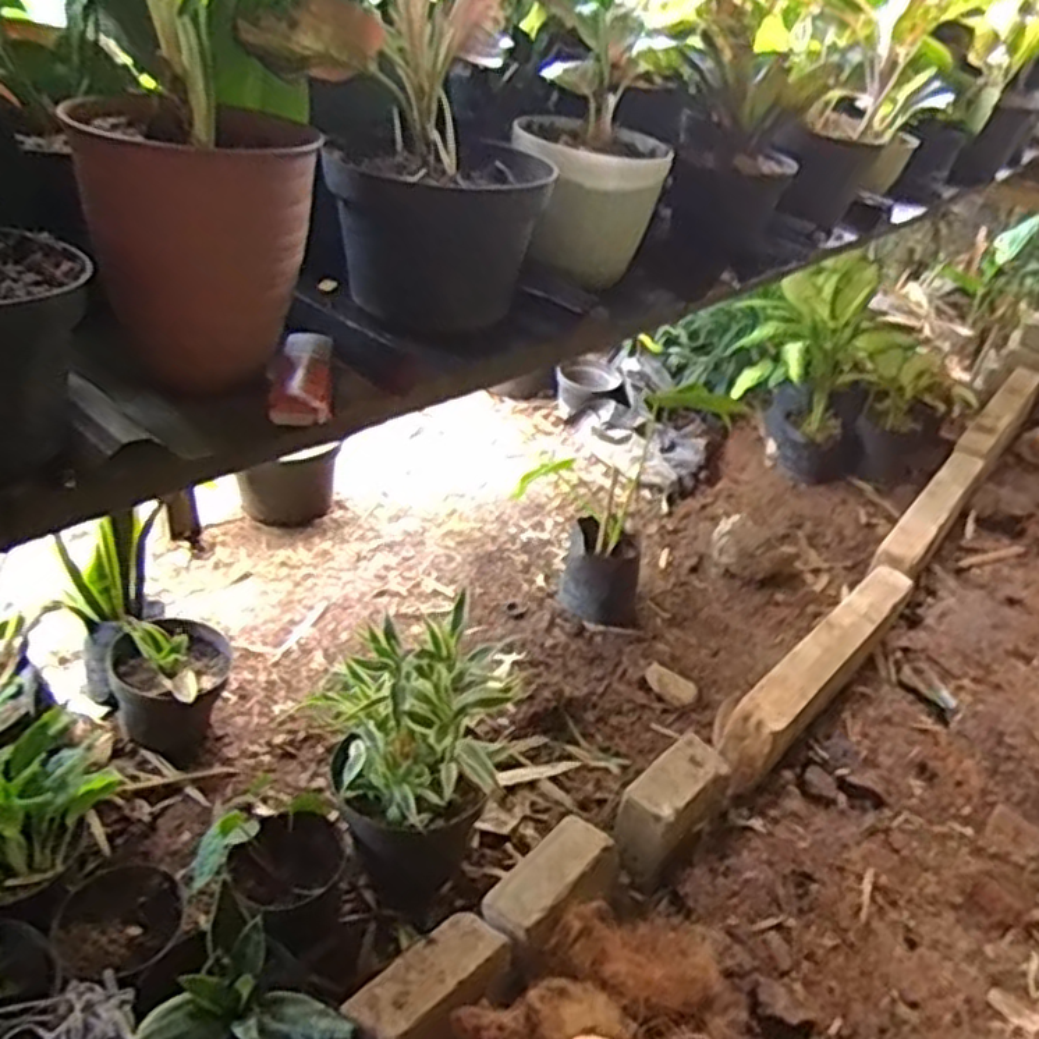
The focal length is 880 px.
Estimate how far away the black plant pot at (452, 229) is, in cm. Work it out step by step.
Opposite edges: (321, 173), (556, 173)
Physical span ≈ 23.6 cm
Span in pixels = 556 - 321 = 235 px
Distance from the camera = focal length × physical span / span in pixels = 880 × 23.6 / 235 = 88.4 cm
